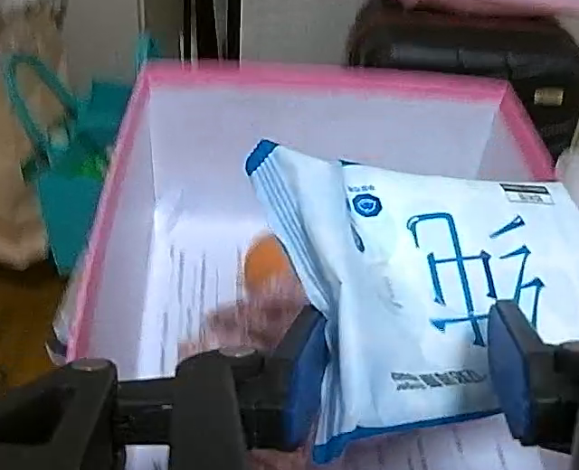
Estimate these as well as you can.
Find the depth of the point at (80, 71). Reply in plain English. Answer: The estimated depth of the point at (80, 71) from the camera is 1259 mm.
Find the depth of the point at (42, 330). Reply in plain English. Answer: The estimated depth of the point at (42, 330) from the camera is 1152 mm.
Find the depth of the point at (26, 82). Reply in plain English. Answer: The estimated depth of the point at (26, 82) from the camera is 984 mm.
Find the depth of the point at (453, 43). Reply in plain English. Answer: The estimated depth of the point at (453, 43) from the camera is 910 mm.
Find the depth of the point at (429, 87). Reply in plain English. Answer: The estimated depth of the point at (429, 87) from the camera is 359 mm.
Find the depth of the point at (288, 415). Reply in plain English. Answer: The estimated depth of the point at (288, 415) from the camera is 102 mm.
